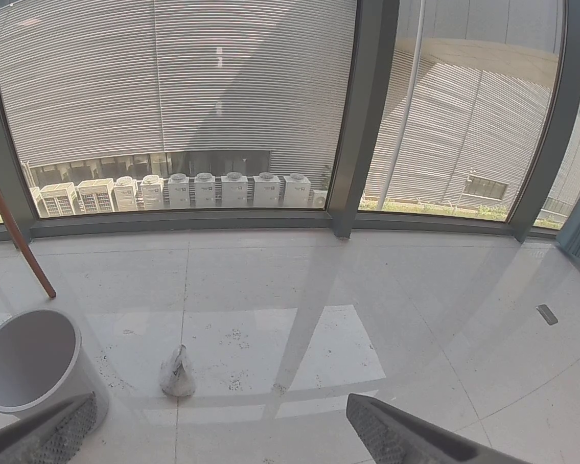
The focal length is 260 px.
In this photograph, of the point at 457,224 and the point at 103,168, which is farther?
the point at 457,224

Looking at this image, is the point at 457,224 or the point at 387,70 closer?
the point at 387,70

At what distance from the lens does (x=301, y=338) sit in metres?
0.725

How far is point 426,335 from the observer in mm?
801

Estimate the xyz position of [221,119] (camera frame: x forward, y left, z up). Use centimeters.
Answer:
(97.7, 24.9, 44.2)

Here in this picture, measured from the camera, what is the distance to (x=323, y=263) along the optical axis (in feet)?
3.399

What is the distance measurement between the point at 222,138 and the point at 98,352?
2.884 ft

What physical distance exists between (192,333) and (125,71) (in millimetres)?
941

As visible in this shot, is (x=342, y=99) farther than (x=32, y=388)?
Yes

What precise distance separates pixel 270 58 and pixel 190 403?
1123 millimetres

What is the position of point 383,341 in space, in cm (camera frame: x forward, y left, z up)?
(76.1, -29.4, -31.8)

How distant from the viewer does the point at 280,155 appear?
1.117 meters

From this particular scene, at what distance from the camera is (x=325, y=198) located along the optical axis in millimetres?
1281

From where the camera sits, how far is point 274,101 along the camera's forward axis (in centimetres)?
99.5

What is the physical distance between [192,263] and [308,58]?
0.885 m

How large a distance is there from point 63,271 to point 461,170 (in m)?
1.951

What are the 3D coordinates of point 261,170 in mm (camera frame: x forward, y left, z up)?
(1132, 114, 263)

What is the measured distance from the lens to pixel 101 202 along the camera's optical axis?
0.995 metres

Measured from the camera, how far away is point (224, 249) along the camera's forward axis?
1.018 m

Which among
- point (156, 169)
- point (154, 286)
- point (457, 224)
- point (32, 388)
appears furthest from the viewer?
point (457, 224)

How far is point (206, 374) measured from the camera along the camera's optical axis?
1.876 feet

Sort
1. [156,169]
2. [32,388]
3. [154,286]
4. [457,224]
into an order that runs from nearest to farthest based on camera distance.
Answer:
[32,388] → [154,286] → [156,169] → [457,224]

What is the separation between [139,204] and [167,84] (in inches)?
20.67
